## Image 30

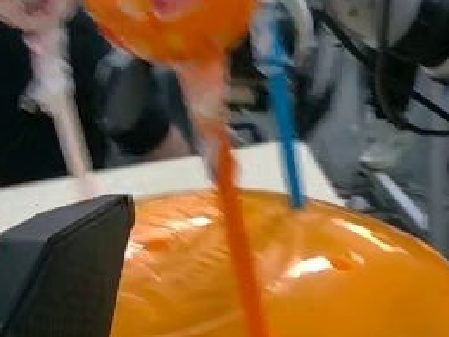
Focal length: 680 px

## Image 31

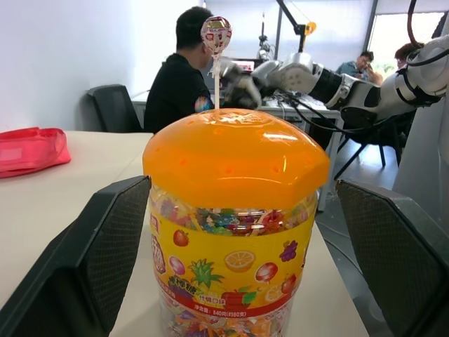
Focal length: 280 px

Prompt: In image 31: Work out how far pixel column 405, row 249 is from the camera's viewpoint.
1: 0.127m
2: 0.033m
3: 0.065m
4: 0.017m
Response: 3

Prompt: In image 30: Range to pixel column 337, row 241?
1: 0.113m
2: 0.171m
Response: 2

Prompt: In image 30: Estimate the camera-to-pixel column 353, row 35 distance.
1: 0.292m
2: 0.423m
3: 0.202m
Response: 2

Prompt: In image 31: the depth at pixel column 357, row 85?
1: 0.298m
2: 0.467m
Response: 2

